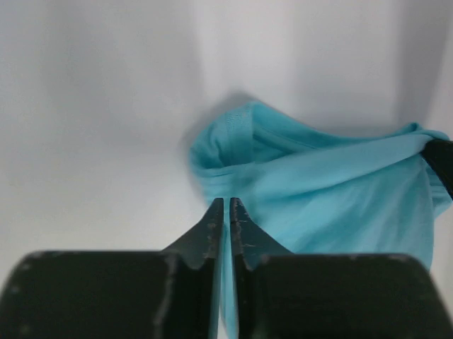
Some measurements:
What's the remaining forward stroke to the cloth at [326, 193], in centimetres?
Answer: The cloth at [326, 193] is 4.1 cm ahead.
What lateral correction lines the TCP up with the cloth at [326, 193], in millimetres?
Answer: Roughly 80 mm to the right for the cloth at [326, 193].
